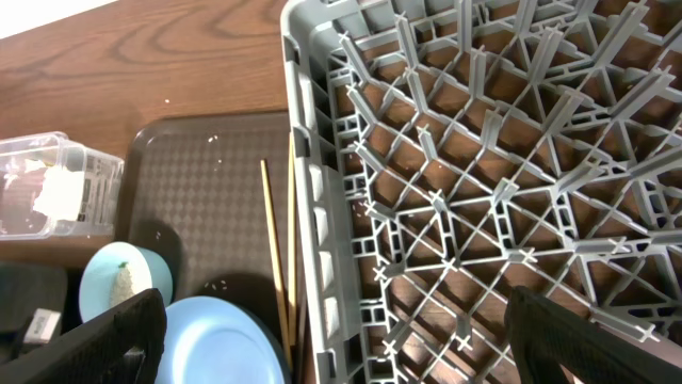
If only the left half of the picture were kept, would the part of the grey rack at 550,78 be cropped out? yes
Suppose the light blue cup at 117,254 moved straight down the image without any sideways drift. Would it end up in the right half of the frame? no
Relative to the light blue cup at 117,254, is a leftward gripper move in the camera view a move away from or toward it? toward
